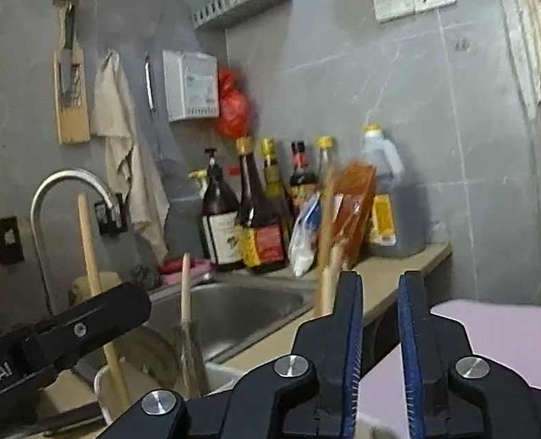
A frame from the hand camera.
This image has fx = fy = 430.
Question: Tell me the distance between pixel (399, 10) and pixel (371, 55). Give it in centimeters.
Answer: Approx. 11.3cm

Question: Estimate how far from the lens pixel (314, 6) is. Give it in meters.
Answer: Approx. 0.881m

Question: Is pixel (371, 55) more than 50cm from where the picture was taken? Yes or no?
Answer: Yes

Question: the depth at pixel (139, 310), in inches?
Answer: Approx. 6.9in

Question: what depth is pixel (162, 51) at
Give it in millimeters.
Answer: Approx. 947mm

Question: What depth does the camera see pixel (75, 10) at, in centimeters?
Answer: Approx. 77.5cm

